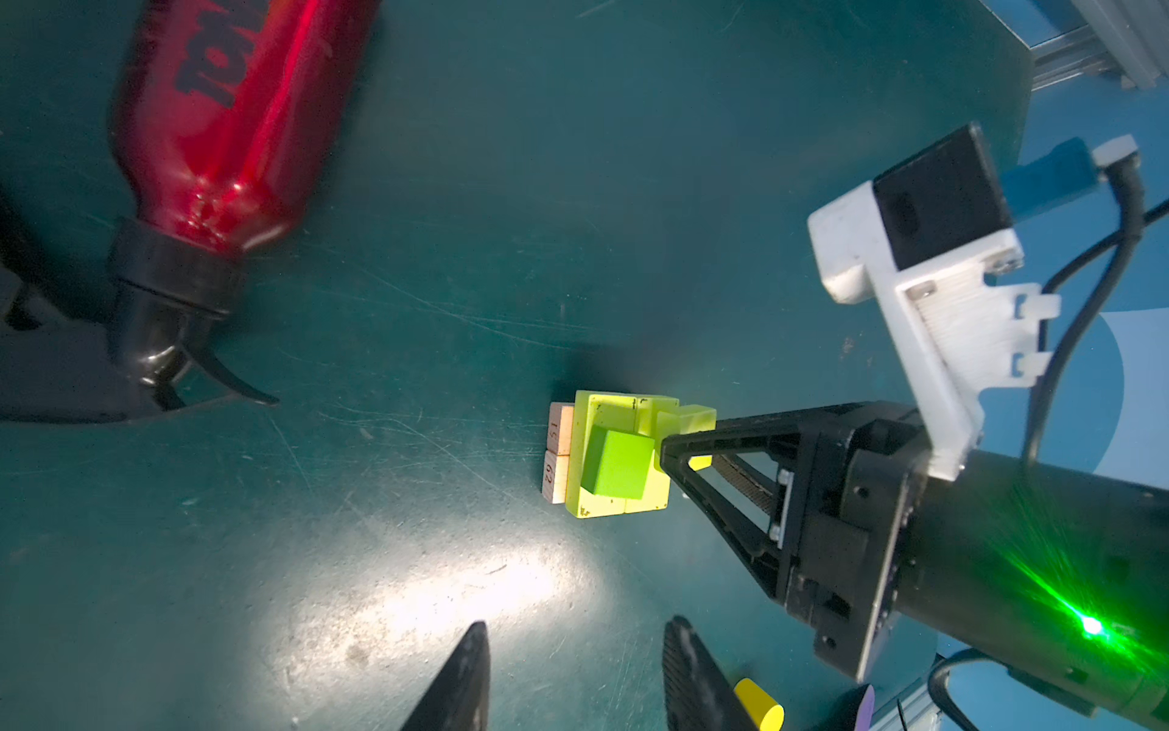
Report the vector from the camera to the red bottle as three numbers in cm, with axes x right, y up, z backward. (-9.4, 8.3, -11.3)
